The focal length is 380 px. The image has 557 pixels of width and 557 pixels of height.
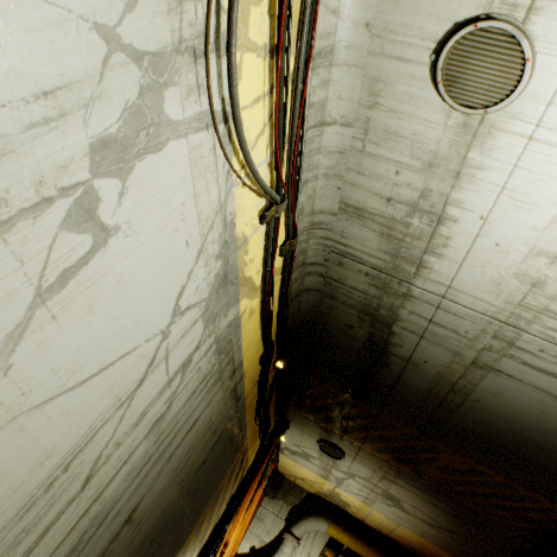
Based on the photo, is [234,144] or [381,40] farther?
[381,40]

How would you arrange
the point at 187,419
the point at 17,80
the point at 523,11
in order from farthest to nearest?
the point at 187,419
the point at 523,11
the point at 17,80

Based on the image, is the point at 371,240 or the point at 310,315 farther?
the point at 310,315

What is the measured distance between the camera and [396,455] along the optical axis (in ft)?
29.9

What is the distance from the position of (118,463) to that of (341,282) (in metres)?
3.80

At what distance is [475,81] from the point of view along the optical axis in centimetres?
321

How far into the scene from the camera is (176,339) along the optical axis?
11.5 feet

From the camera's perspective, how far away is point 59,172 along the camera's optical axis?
5.95ft

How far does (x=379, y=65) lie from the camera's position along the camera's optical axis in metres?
3.60

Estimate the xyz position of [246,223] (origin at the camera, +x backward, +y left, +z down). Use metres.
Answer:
(-3.76, 0.30, -0.56)

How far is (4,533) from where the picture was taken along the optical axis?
2.61 meters

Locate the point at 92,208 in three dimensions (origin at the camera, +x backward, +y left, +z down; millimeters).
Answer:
(-2062, 976, -381)

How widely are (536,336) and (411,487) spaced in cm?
675

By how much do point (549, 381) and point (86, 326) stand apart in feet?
19.1

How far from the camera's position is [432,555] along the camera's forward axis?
1238 centimetres

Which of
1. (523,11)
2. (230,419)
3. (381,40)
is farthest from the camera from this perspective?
(230,419)

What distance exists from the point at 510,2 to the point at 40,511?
202 inches

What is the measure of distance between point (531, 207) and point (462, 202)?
0.68m

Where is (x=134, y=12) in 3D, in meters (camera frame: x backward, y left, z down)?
(-1.76, 0.68, -1.27)

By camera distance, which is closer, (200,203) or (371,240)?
(200,203)

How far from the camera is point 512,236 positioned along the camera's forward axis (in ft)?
13.4

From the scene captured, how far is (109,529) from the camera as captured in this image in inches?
155

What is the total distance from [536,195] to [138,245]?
3.78 metres
